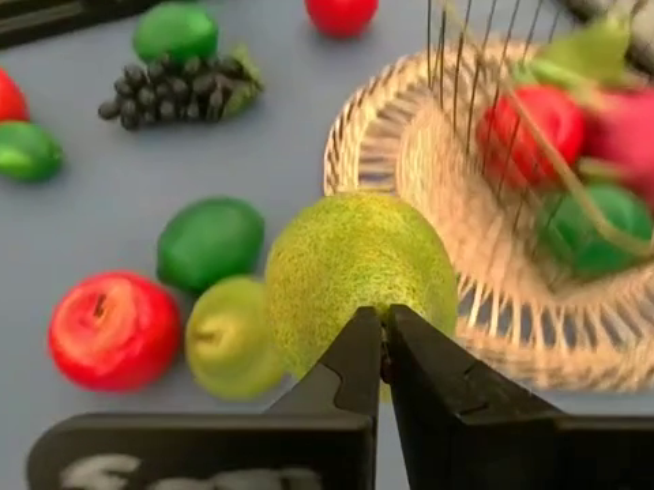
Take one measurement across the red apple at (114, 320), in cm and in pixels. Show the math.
True size ≈ 7.5 cm
Edges: (114, 271), (114, 391)
Size in the image = 391 - 271 = 120 px
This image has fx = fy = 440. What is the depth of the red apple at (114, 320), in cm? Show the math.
Depth = focal length × true size / size in the image = 440 × 7.5 / 120 = 27.5 cm
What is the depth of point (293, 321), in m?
0.133
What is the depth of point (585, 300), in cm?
33.4
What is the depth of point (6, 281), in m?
0.349
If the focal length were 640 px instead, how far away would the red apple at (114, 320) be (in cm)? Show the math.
Depth = focal length × true size / size in the image = 640 × 7.5 / 120 = 40.0 cm
